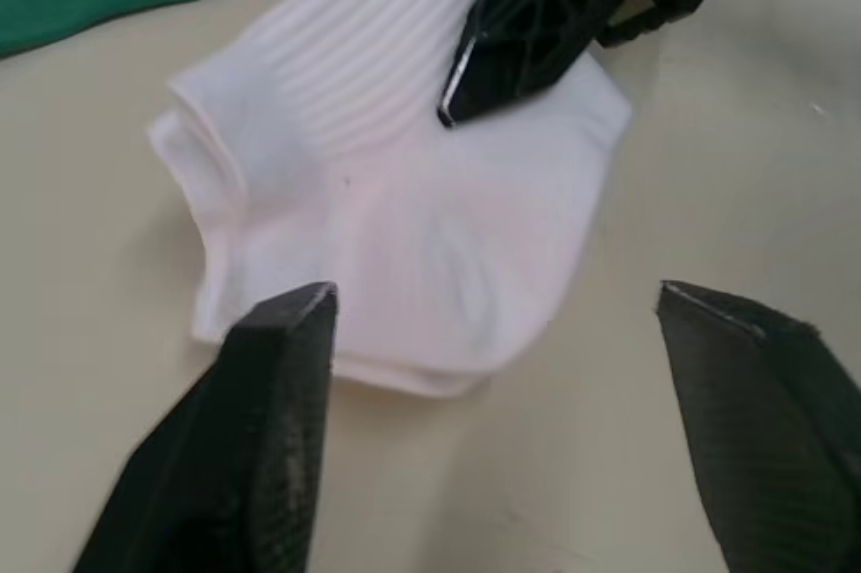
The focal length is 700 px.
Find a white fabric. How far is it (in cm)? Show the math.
Position in the image: (316, 165)
Edge pixels: (259, 21), (516, 355)
Apparent size = sqrt((516 - 259)**2 + (355 - 21)**2) = 421 px
Physical size ~ 9.8 cm
Distance = focal length * physical size / apparent size = 700 * 9.8 / 421 = 16.3 cm
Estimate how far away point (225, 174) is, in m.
0.152
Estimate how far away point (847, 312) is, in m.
0.220
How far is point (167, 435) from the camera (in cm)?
6.5
